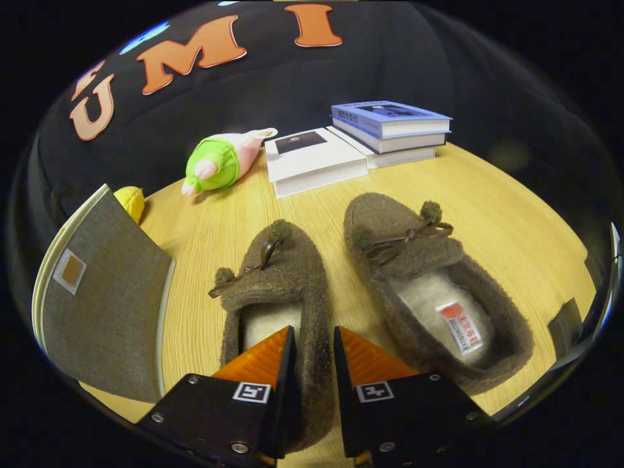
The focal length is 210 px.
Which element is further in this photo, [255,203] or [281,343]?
[255,203]

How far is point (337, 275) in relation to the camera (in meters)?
0.206

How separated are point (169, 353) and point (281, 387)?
186mm

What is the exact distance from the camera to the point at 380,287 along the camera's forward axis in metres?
0.141

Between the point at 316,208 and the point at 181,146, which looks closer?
the point at 316,208

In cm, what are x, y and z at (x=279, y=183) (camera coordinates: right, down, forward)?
(-5.1, -9.1, 32.3)

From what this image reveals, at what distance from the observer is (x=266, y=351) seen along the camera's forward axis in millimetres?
103

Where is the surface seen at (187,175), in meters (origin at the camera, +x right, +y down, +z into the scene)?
(-0.247, -0.135, 0.358)

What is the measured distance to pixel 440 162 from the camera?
0.354 metres

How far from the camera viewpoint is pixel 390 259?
0.469 ft

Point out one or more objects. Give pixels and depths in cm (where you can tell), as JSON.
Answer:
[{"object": "round pale wood table", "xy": [510, 214]}, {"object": "green-pink plush toy", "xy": [218, 162], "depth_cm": 33.0}, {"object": "bow", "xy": [270, 253]}]

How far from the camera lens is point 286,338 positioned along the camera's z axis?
118 mm

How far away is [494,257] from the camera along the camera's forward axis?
0.172 m

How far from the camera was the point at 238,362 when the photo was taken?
0.289 ft

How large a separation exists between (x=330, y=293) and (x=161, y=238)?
35.2cm

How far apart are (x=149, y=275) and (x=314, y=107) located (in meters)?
0.688

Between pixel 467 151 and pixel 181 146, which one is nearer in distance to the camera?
pixel 181 146

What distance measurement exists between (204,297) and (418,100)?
90.1 cm
